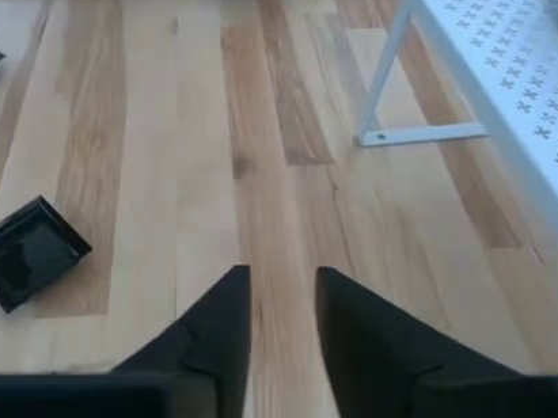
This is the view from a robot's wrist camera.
The depth at the point at [30, 121] is 356 mm.
Measured from the camera, the point at [174, 345] is 65 mm away.
The depth at the point at [456, 101] is 421 mm.
From the viewpoint of this photo, the point at [272, 395] is 255 mm away.
